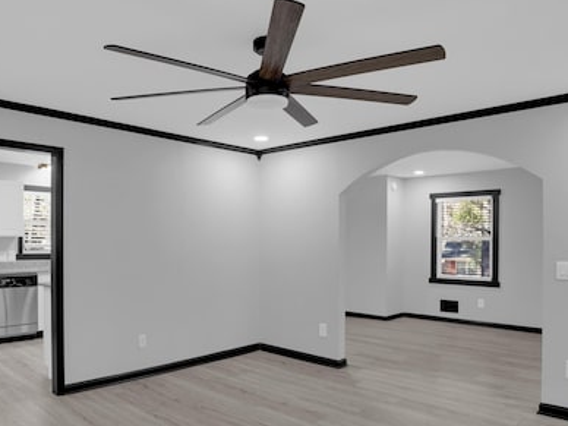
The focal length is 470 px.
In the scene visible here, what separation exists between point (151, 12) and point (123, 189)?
2377mm

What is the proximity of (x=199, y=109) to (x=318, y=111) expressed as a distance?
39.7 inches

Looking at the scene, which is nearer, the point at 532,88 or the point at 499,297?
the point at 532,88

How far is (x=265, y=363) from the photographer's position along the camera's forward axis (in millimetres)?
5060

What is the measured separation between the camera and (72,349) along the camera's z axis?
3.87 metres

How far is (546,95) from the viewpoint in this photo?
388 centimetres

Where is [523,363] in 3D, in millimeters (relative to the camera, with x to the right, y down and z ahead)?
(2617, 1680, 5335)

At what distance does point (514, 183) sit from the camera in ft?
24.1

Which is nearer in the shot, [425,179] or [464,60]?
[464,60]

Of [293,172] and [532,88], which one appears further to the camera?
[293,172]

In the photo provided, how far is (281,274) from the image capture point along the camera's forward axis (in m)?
5.51

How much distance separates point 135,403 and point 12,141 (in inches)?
94.0

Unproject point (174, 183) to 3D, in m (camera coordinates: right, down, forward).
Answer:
(-1.16, -0.30, 4.85)

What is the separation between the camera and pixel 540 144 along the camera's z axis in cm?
396

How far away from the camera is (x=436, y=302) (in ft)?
26.5

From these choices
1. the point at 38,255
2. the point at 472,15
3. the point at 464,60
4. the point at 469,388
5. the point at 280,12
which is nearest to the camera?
the point at 280,12

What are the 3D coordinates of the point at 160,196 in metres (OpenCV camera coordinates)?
(-1.28, -0.16, 4.69)

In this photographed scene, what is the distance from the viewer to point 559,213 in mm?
3863

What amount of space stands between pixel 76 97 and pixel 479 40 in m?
2.81

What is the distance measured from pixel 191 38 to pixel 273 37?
34.1 inches

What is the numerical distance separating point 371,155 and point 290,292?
1.78 meters

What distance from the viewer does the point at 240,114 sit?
408 cm

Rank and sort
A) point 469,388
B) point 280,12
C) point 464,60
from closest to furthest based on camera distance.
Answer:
point 280,12
point 464,60
point 469,388
